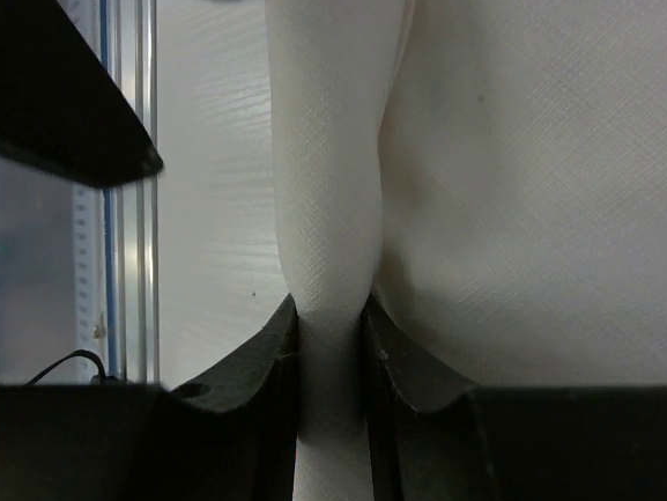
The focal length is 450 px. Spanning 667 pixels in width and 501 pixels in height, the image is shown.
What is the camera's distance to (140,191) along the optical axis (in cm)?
27.0

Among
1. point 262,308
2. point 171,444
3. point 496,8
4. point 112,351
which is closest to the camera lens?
point 171,444

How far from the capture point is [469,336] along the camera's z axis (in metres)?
0.127

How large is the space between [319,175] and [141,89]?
182mm

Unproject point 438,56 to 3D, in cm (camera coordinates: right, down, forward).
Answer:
(3.0, -5.6, 12.9)

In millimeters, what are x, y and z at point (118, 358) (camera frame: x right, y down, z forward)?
(-143, 71, 300)

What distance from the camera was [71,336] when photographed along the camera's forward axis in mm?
368

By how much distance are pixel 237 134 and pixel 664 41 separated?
0.154m

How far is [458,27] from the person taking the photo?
0.124m

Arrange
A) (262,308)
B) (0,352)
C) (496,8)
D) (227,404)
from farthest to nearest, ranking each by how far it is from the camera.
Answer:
(0,352)
(262,308)
(496,8)
(227,404)

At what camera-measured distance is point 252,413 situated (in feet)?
0.215

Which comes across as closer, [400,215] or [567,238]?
[567,238]

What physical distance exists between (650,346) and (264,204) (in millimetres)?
140

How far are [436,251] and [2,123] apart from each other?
105mm

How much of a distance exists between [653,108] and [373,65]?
74 millimetres

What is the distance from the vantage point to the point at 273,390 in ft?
0.275

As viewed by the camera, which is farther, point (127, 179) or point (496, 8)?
point (496, 8)

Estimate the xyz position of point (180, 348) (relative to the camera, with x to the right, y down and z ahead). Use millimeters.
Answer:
(-84, 54, 248)

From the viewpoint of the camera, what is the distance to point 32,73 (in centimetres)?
7.4

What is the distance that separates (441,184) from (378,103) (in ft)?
0.104

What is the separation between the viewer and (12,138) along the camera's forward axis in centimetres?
6.7

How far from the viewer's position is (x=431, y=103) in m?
0.131

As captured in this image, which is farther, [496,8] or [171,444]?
[496,8]
